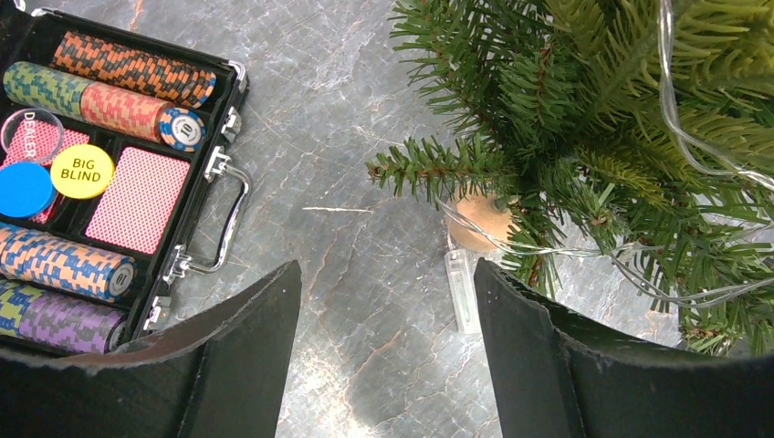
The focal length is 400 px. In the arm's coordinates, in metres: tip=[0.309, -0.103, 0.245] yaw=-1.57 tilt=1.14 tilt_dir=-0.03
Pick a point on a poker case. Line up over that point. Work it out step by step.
Poker case: pixel (33, 31)
Where the gripper would land: (377, 302)
Gap right in the picture ≈ -0.323 m
Gap up in the picture ≈ 0.246 m
Picture right, in the arm's axes = (cos(yaw), sin(yaw)) = (cos(-1.57), sin(-1.57)) = (0.001, -1.000)
Picture up, in the arm's axes = (-sin(yaw), cos(yaw)) = (1.000, 0.001)
Move = gap right · picture right + gap up · picture up = -0.323 · (0.001, -1.000) + 0.246 · (1.000, 0.001) = (0.246, 0.323) m
New position = tip + move = (0.309, -0.103) + (0.246, 0.323) = (0.555, 0.220) m
Distance to move = √(0.246² + 0.323²) = 0.406 m
Lined up before moving (within 0.02 m)? 0.406 ≥ 0.02, so no
